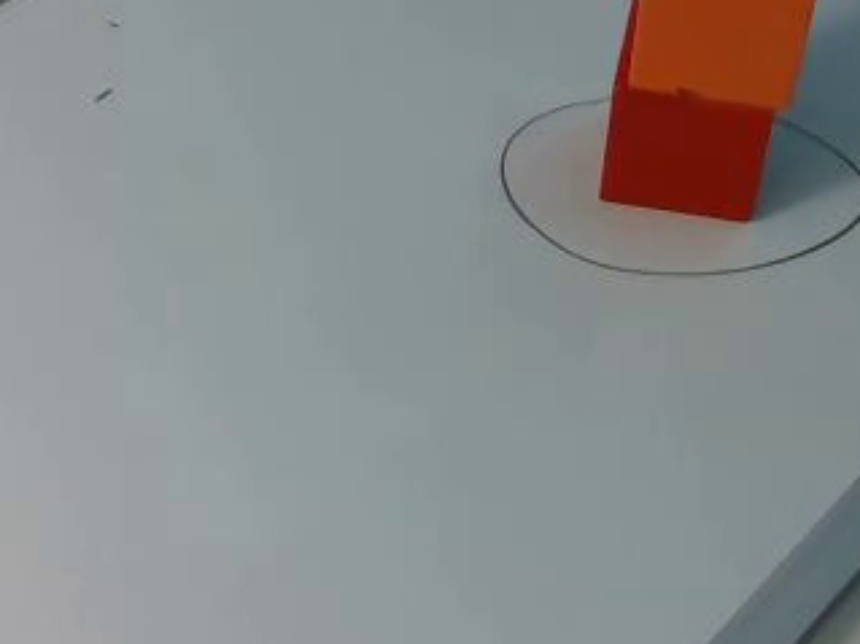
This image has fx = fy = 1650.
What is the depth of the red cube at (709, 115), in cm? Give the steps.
True size ≈ 4.9 cm
Edges: (614, 97), (773, 127)
Size in pixels = √((773 − 614)² + (127 − 97)²) = 162 px
Depth = focal length × true size / size in pixels = 1650 × 4.9 / 162 = 49.9 cm
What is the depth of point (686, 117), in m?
0.504
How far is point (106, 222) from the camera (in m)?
0.545
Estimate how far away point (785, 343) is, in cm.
50.3
